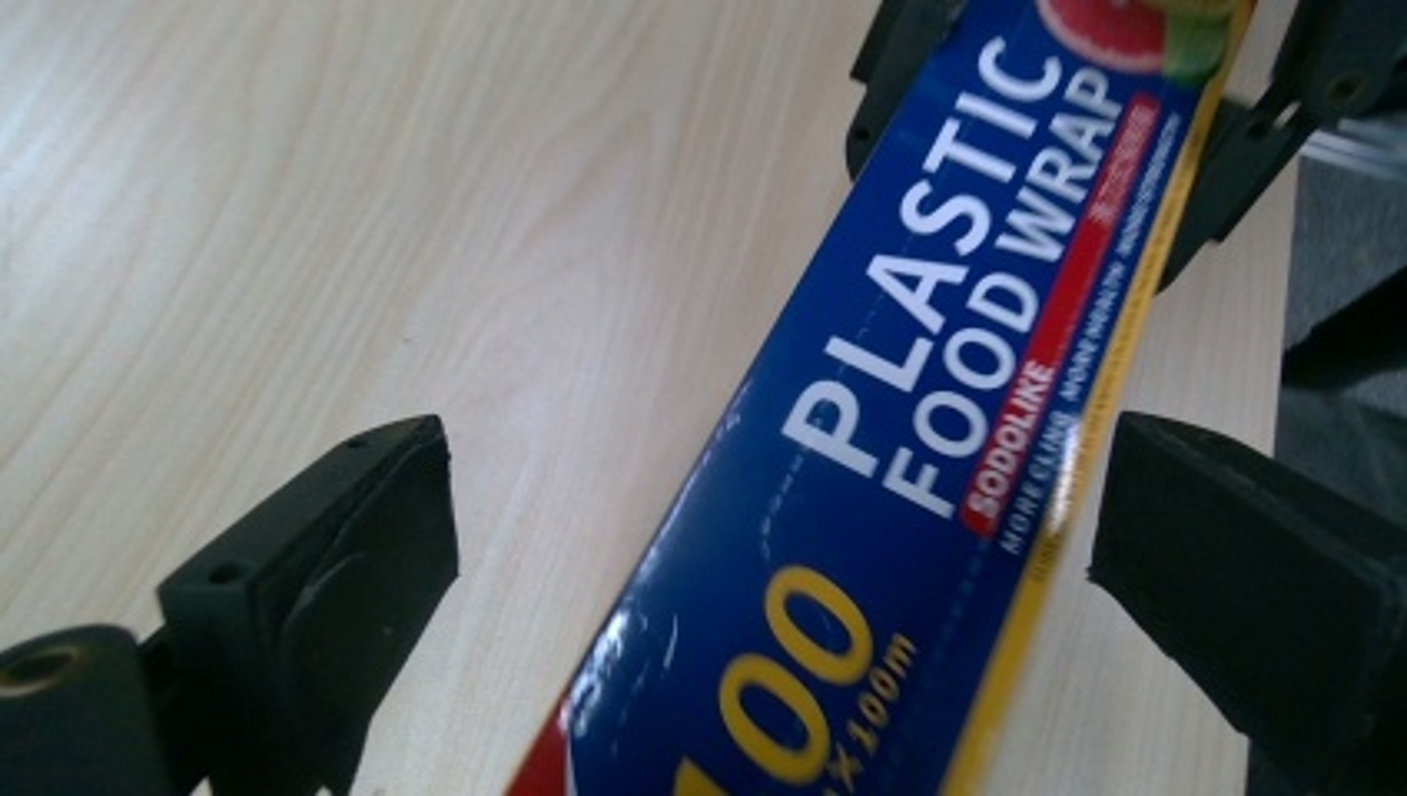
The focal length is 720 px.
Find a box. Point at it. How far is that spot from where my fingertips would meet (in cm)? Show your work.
Where the fingertips would meet: at (765, 446), depth ≈ 11.4 cm
Box: at (897, 432), depth ≈ 10.2 cm
Forward = object depth − fingertip depth = 10.2 − 11.4 = -1.2 cm
Right of the fingertips ≈ 1.8 cm
Down from the fingertips ≈ -0.3 cm
Distance = √(forward² + right² + down²) = √((-1.2)² + 1.8² + (-0.3)²) = 2.2 cm
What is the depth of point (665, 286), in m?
0.238
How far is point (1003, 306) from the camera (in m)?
0.110
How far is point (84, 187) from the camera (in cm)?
23.0
